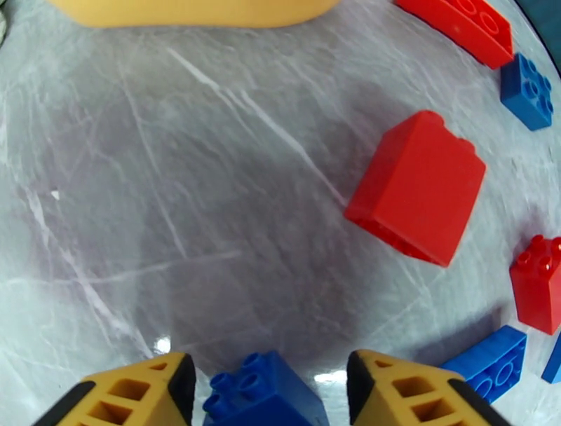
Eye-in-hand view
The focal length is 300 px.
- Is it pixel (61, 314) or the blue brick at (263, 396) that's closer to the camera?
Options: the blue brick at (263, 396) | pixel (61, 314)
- the blue brick at (263, 396)
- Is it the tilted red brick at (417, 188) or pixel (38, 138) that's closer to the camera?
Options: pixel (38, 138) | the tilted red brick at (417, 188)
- the tilted red brick at (417, 188)
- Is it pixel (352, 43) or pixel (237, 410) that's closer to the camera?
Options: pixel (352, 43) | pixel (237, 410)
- pixel (237, 410)
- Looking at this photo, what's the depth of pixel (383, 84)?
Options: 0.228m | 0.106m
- 0.106m
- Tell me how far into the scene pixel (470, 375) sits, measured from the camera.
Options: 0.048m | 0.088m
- 0.088m
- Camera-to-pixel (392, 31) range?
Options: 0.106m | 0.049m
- 0.106m
